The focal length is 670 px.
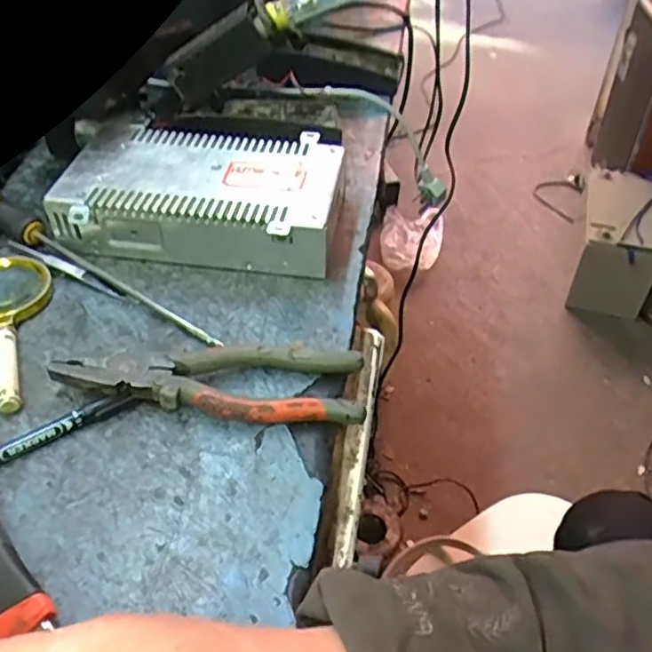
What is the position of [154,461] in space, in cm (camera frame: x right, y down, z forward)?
(-10.2, 8.1, 39.7)

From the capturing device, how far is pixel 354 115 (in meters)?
0.705

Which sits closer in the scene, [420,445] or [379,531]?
[379,531]

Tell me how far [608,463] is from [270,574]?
116.5cm

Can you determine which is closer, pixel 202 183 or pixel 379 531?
pixel 202 183

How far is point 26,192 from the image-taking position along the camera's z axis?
594mm

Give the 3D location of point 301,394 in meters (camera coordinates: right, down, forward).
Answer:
(-0.016, 0.045, 0.434)

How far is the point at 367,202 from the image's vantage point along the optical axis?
0.588 metres

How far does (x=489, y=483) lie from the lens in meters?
1.318

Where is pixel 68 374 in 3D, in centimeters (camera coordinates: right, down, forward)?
(-15.9, 3.0, 41.3)

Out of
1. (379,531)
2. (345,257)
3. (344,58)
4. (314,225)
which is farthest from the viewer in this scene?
(379,531)

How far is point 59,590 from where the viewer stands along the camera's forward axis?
1.123 ft

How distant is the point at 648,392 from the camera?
149.9 cm

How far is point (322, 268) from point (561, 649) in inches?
12.01

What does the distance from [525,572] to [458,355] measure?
4.135 ft

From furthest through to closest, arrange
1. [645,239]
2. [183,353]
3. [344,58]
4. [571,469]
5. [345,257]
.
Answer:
[645,239] > [571,469] > [344,58] > [345,257] > [183,353]

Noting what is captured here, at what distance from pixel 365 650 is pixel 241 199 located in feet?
1.119

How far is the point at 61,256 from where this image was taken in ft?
1.714

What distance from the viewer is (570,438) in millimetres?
1397

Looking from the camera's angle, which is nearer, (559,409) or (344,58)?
(344,58)

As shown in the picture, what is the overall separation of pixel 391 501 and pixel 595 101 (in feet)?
4.627

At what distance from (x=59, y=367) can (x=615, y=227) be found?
1.491m

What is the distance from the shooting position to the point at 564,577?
30.5cm
